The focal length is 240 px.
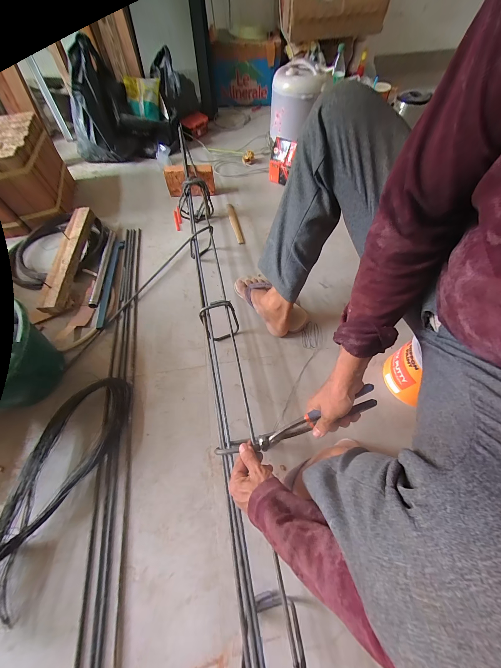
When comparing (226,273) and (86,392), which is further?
(226,273)

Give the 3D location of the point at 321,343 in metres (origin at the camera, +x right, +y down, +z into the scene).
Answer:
(0.198, 0.028, 0.662)

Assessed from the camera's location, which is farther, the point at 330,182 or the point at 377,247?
the point at 330,182

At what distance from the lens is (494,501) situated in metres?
0.104

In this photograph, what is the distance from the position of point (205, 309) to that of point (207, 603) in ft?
1.860

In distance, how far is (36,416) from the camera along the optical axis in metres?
0.580

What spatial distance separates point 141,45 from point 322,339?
4.988ft

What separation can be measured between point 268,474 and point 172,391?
0.339 metres

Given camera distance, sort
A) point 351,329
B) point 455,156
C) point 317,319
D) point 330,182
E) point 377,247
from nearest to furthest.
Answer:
point 455,156
point 377,247
point 351,329
point 330,182
point 317,319

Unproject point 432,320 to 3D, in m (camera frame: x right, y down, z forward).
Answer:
(0.267, -0.020, 0.347)

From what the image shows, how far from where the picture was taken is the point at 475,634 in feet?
0.280

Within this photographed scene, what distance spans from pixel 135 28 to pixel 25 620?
74.84 inches

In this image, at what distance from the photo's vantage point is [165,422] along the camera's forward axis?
57.3 centimetres

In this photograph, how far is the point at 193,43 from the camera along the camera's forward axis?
0.985 m

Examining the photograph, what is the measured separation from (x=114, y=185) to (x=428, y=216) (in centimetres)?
115.1

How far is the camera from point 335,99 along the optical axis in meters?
0.355

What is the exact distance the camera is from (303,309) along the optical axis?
687 mm

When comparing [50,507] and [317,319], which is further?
[317,319]

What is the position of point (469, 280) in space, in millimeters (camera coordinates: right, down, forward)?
(218, -53, 235)

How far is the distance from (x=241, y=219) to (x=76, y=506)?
97.5cm

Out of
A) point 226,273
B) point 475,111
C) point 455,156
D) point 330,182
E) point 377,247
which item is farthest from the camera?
point 226,273

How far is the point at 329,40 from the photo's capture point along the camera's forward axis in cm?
132.9

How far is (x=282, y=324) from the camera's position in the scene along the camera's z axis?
625mm
